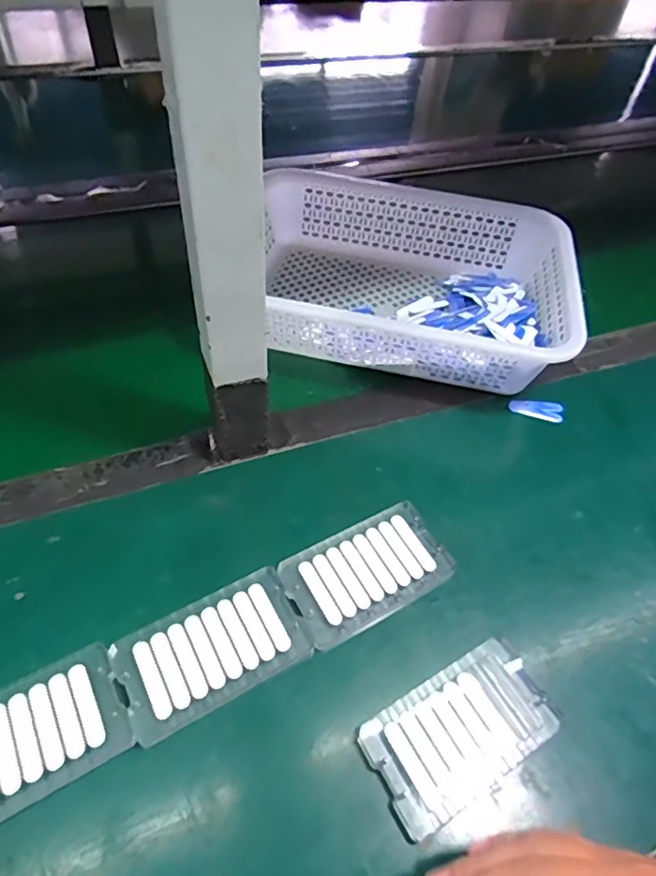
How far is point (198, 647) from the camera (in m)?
0.362
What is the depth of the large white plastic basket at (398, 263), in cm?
58.5
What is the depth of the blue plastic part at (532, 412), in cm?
53.6
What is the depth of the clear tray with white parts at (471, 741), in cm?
35.0
